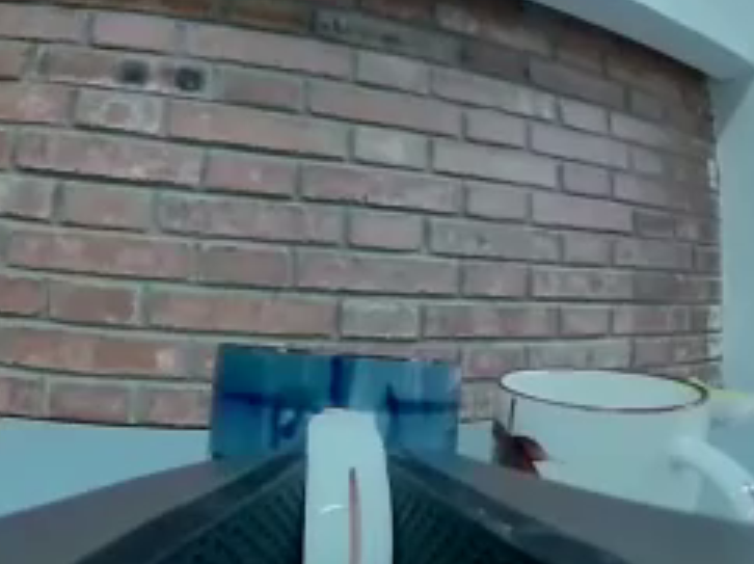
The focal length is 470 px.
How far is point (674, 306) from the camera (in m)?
0.756
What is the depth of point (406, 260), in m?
0.618
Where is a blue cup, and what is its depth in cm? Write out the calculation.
Location: (266, 387)
Edge pixels: (216, 401), (459, 401)
Size in pixels = 459 - 216 = 243 px
True size ~ 6.4 cm
Distance = focal length * true size / size in pixels = 470 * 6.4 / 243 = 12.4 cm
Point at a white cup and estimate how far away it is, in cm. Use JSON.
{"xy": [612, 431], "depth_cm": 11.8}
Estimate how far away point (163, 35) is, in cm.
56.1
